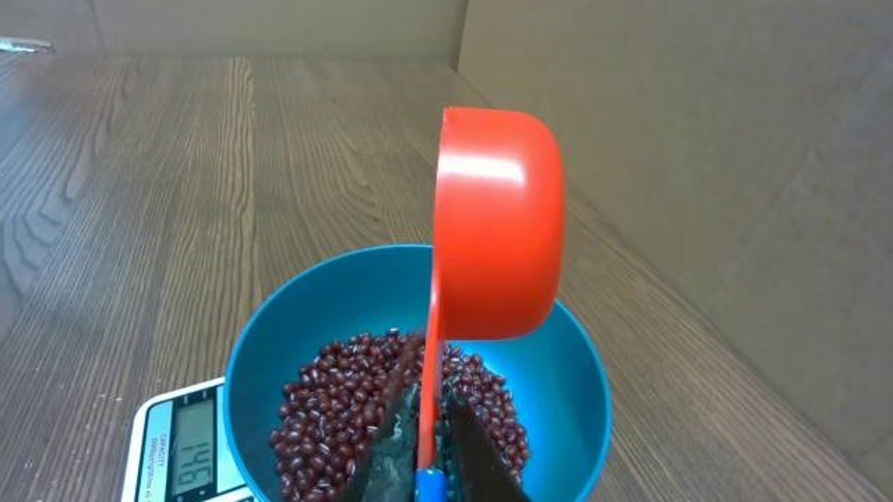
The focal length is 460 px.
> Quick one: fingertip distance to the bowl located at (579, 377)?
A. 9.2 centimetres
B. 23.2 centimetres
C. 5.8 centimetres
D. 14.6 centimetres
D. 14.6 centimetres
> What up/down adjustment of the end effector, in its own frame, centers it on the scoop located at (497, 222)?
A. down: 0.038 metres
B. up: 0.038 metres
B. up: 0.038 metres
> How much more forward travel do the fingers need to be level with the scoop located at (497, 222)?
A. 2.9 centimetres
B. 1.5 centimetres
B. 1.5 centimetres
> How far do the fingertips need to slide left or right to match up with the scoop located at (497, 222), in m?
Right: 0.011 metres
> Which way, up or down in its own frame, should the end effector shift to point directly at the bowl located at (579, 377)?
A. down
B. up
A. down
